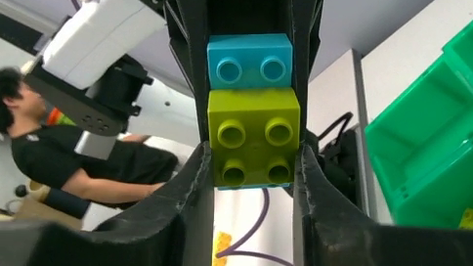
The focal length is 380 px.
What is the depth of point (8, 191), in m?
2.240
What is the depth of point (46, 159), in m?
1.260
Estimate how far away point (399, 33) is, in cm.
67.6
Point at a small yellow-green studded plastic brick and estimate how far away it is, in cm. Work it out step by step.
Location: (254, 123)
Edges: (253, 89), (256, 183)
Span in pixels = sqrt((256 - 253)^2 + (183 - 89)^2) = 94 px
Actual span: about 3.5 cm
Distance from the camera = focal length * actual span / span in pixels = 380 * 3.5 / 94 = 14.1 cm
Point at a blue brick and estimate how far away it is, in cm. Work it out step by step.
Location: (242, 61)
Edges: (208, 62), (291, 60)
Span in pixels = sqrt((291 - 208)^2 + (62 - 60)^2) = 83 px
Actual span: about 3.1 cm
Distance from the camera = focal length * actual span / span in pixels = 380 * 3.1 / 83 = 14.2 cm
